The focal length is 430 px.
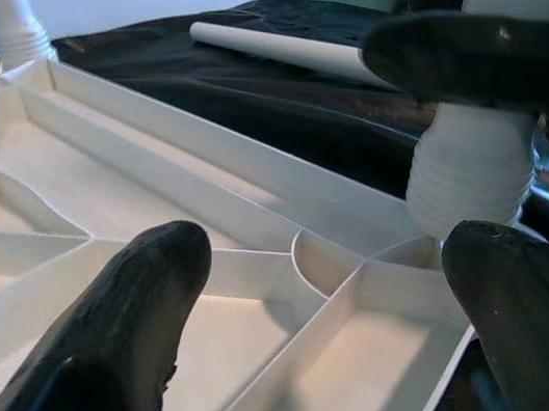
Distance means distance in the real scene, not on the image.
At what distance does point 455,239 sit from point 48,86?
0.407 meters

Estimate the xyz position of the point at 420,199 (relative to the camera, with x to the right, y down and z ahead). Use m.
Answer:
(0.056, -0.002, 0.160)

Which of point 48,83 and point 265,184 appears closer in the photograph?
point 265,184

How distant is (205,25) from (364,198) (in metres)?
0.432

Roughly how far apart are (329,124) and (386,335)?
17.8 centimetres

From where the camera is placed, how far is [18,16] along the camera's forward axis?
377mm

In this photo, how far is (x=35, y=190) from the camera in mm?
258

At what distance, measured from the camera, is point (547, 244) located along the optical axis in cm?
7.5

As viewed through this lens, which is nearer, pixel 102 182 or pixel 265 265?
pixel 265 265

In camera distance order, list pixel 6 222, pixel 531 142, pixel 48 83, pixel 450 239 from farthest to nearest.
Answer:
1. pixel 48 83
2. pixel 6 222
3. pixel 531 142
4. pixel 450 239

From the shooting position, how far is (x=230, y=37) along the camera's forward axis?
0.509m

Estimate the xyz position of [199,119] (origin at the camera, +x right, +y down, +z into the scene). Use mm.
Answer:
(-50, -58, 289)

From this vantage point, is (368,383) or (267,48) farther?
(267,48)

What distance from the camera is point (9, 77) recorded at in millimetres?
361

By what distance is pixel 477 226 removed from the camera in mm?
89

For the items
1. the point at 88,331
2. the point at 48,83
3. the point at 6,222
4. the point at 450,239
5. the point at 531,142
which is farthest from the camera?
the point at 48,83

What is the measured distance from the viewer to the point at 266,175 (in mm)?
257

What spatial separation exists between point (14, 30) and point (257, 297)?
1.169 feet

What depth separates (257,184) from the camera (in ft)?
0.864

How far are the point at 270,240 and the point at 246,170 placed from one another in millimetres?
81

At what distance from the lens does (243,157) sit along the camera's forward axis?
0.268m

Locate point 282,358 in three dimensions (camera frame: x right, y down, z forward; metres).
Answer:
(0.003, 0.052, 0.145)

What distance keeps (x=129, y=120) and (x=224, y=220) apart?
6.52 inches
